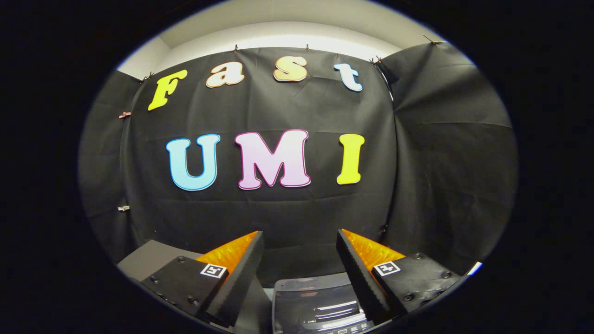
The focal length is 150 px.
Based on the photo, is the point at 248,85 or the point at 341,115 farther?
the point at 341,115

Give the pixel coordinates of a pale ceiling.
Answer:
[286,11]

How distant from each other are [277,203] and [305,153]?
32.4cm

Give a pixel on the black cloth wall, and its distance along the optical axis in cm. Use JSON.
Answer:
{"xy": [278, 213], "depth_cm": 74.5}

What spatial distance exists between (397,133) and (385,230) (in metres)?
0.818

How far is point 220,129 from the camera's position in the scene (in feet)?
2.177

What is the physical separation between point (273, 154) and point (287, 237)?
20.67 inches

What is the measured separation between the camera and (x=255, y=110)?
2.276 feet

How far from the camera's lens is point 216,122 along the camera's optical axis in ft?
2.148

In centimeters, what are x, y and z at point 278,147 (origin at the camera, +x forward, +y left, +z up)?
(72.3, 9.1, 11.2)

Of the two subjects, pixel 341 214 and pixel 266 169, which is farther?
pixel 341 214

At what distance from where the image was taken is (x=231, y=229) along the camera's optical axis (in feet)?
2.295

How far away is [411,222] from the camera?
68.6cm

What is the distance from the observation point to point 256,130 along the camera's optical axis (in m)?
0.703

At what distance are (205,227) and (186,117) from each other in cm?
71.0

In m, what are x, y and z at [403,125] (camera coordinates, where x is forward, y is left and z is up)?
(0.780, -0.717, 0.327)

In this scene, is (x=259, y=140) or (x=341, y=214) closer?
(x=259, y=140)

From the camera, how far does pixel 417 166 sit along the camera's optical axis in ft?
2.303

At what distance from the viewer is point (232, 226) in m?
0.700

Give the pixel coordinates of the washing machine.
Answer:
(315, 306)
